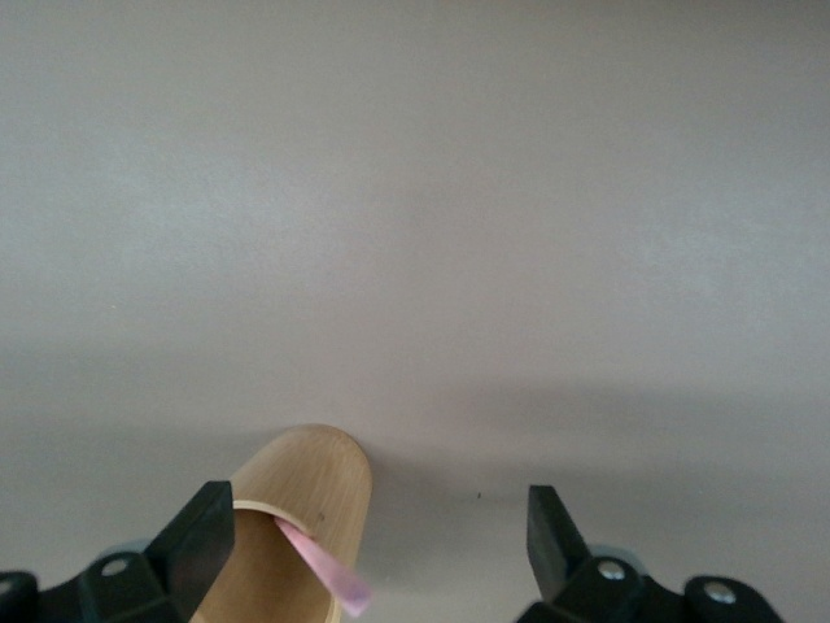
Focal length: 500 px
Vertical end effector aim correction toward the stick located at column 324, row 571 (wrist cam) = down
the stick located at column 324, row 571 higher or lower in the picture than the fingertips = lower
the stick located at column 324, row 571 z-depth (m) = 0.206
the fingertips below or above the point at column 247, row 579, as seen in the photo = above
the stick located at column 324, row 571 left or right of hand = left
